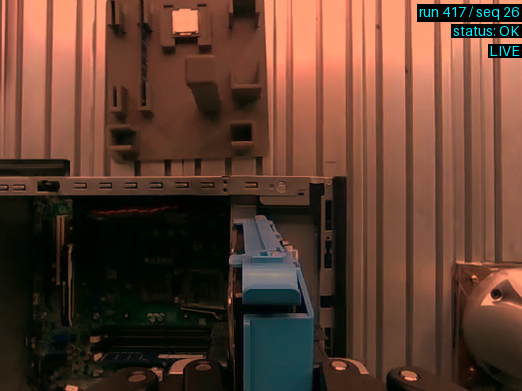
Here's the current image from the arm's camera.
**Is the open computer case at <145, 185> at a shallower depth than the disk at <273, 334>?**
no

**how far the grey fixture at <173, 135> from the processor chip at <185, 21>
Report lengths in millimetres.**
146 mm

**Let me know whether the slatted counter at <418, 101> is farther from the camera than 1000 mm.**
no

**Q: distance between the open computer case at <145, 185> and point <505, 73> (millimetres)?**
498 mm

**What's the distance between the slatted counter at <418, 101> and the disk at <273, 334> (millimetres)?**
490 mm

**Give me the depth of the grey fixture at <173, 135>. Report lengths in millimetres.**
496 mm

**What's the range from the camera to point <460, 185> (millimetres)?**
527 mm

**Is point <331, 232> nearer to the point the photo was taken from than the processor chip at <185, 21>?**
yes

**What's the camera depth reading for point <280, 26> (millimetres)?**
514 mm

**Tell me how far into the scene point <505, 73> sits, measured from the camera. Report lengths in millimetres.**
532 mm

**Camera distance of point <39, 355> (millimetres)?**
466 mm

